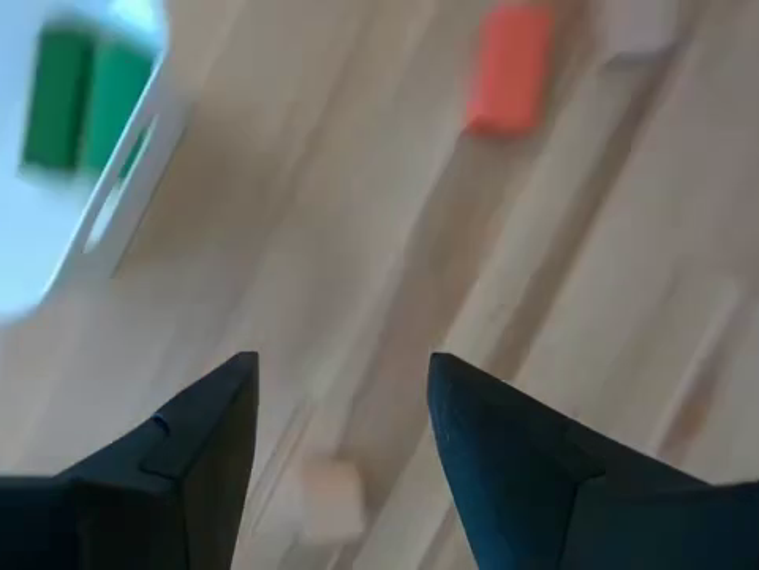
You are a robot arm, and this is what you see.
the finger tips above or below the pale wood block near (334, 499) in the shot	Above.
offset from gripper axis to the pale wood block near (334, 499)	Right 1 centimeter; down 15 centimeters.
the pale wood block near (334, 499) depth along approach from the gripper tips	12 centimeters.
